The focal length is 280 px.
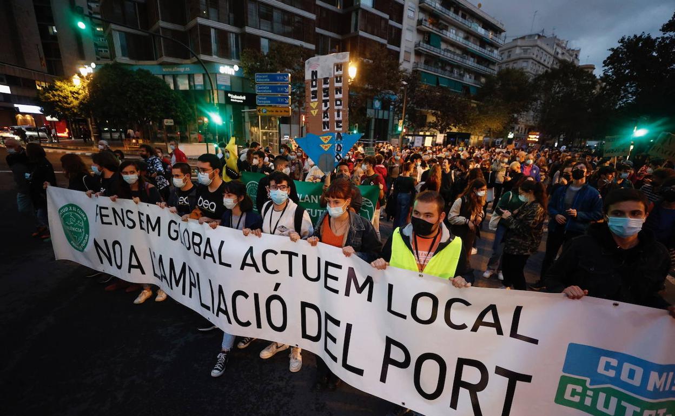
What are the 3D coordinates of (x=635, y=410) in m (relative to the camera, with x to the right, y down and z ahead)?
(1.70, 1.16, 1.62)

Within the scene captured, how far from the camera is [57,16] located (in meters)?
43.7

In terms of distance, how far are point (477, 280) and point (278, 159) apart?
14.1 ft

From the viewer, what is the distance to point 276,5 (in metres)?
28.7

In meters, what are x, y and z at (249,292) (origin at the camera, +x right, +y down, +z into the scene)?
(-0.82, 0.78, 2.63)

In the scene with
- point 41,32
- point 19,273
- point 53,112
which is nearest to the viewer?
point 19,273

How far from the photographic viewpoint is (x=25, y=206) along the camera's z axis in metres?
5.72

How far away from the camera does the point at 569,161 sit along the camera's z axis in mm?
7316

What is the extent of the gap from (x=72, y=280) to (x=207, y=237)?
10.5 ft

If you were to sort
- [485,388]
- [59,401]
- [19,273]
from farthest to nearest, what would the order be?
[19,273], [59,401], [485,388]

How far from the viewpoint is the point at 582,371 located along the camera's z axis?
1691 mm

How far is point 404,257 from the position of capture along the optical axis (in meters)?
2.19

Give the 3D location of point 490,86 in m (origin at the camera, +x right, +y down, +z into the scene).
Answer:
(25.36, -20.25, 47.19)

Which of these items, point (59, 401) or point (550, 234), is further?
point (550, 234)

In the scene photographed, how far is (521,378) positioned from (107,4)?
151 ft

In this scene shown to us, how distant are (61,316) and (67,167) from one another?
2.40 meters

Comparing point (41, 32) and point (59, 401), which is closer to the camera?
point (59, 401)

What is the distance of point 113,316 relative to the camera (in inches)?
137

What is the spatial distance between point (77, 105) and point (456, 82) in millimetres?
51178

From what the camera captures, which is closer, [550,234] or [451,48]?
[550,234]

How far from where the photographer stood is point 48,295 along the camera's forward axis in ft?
12.8

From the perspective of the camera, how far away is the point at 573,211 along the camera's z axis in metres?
3.92

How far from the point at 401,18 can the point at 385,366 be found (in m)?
47.2
